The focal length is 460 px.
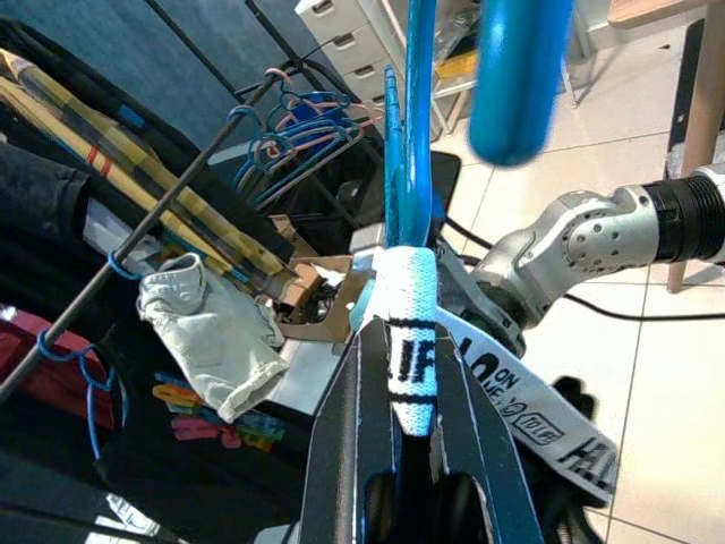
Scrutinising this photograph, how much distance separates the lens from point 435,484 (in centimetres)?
6.8

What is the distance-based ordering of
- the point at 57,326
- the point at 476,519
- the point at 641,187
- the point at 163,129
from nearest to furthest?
the point at 476,519 < the point at 641,187 < the point at 57,326 < the point at 163,129

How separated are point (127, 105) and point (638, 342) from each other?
1168 mm

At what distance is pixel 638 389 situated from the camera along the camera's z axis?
1.008 m

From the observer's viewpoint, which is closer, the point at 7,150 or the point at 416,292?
the point at 416,292

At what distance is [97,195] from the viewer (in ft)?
2.334

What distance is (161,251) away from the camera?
30.73 inches

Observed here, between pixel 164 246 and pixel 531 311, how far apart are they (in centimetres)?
66.6

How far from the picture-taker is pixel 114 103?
0.763 meters

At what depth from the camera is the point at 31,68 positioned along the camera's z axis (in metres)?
0.695

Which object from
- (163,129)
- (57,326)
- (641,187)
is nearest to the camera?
(641,187)

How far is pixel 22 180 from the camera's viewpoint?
0.671 meters

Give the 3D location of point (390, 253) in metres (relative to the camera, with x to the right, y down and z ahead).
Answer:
(0.004, -0.003, 0.080)

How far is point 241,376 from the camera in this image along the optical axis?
2.350ft

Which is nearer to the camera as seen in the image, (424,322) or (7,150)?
(424,322)

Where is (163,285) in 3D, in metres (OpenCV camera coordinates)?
(-0.317, 0.023, 0.718)

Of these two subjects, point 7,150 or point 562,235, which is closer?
point 562,235

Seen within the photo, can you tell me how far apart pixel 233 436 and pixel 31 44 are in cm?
72.0

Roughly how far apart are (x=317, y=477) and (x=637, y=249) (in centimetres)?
31.0

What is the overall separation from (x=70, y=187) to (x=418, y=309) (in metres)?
0.773

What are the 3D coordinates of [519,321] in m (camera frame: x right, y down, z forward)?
(0.106, 0.036, 0.319)

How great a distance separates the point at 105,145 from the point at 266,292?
0.379 meters

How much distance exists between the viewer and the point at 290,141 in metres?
0.929
